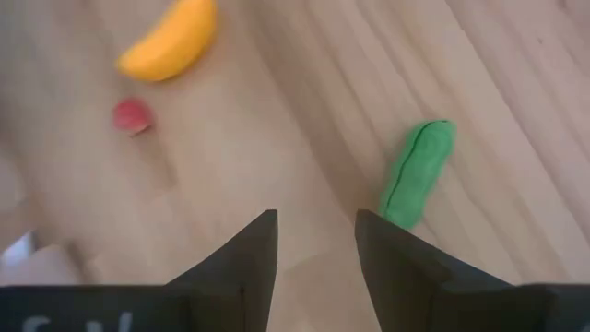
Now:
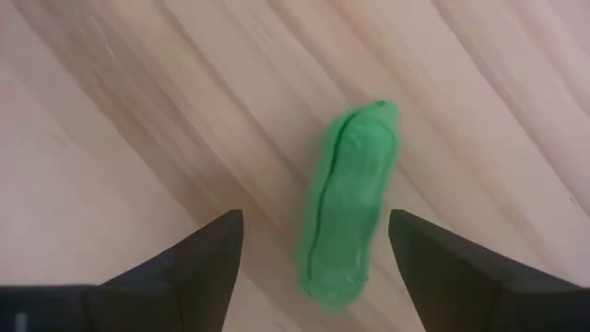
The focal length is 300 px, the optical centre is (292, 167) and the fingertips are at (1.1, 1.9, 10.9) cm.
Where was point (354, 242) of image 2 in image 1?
[418, 195]
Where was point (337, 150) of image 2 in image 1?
[416, 143]
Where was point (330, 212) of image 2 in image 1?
[406, 176]
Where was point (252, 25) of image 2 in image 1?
[378, 67]
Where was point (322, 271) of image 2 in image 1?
[396, 206]
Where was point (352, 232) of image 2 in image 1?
[417, 189]
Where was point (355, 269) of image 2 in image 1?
[416, 210]
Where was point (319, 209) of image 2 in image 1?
[400, 174]
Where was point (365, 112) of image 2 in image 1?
[435, 124]
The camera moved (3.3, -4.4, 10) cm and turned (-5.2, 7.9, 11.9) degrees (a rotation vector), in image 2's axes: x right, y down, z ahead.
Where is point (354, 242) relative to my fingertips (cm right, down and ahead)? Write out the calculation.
Match in image 1: (418, 195)
Lens distortion: small
Without the rotation = (418, 195) rotated by (5.2, -7.9, -11.9) degrees = (372, 146)
Parallax in y = 146 - 242 = -96 px
Pixels from centre = 146 - 167 = -21 px
Depth = (focal length * move down - pixels from centre * move ahead) / parallax = (300 * (-4.4) - (-21) * 10) / (-96) = (-1320 - (-210)) / (-96) = -1110 / (-96) = 11.6 cm
Right of the camera = (x - centre x) * depth / focal length = (354 - 292) * 11.6 / 300 = 2.4 cm
Down from the camera = (y - centre y) * depth / focal length = (242 - 167) * 11.6 / 300 = 2.9 cm
Offset = (right, down, depth) - fingertips = (2.4, 2.9, 11.6) - (1.1, 1.9, 10.9) = (1.3, 1.0, 0.7) cm
Between the fingers? maybe
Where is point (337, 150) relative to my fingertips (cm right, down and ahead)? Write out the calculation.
Match in image 1: (416, 143)
Lens distortion: small
Without the rotation = (416, 143) rotated by (5.2, -7.9, -11.9) degrees = (362, 97)
Parallax in y = 97 - 150 = -53 px
Pixels from centre = 97 - 167 = -70 px
Depth = (focal length * move down - pixels from centre * move ahead) / parallax = (300 * (-4.4) - (-70) * 10) / (-53) = (-1320 - (-700)) / (-53) = -620 / (-53) = 11.7 cm
Right of the camera = (x - centre x) * depth / focal length = (337 - 292) * 11.7 / 300 = 1.8 cm
Down from the camera = (y - centre y) * depth / focal length = (150 - 167) * 11.7 / 300 = -0.7 cm
Offset = (right, down, depth) - fingertips = (1.8, -0.7, 11.7) - (1.1, 1.9, 10.9) = (0.7, -2.6, 0.8) cm
Between the fingers? no
